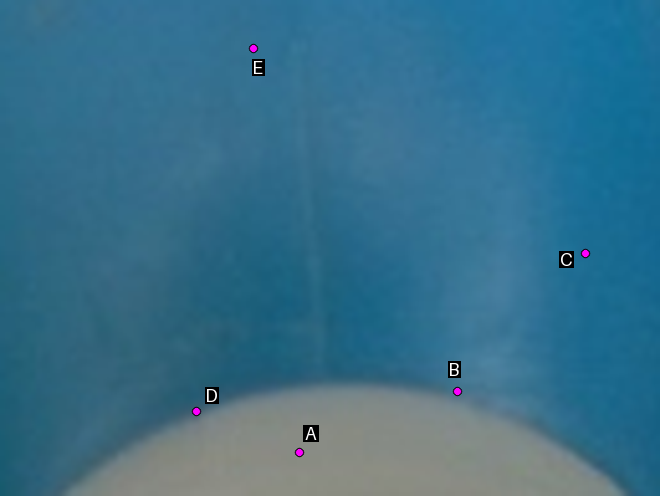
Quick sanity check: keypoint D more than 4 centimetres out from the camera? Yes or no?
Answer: Yes
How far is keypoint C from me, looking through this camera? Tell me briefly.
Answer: From the viewpoint of this photo, keypoint C is 7.5 centimetres away.
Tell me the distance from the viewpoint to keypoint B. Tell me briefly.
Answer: Relative to the camera, keypoint B sits at a depth of 7.0 centimetres.
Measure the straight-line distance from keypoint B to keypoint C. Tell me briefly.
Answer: The direct distance between keypoint B and keypoint C works out to 1.3 centimetres.
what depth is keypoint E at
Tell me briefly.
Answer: The camera is separated from keypoint E by 7.3 centimetres.
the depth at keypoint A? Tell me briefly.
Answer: Relative to the camera, keypoint A sits at a depth of 6.3 centimetres.
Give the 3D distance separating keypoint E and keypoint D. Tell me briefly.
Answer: The distance separating keypoint E and keypoint D is roughly 2.4 centimetres.
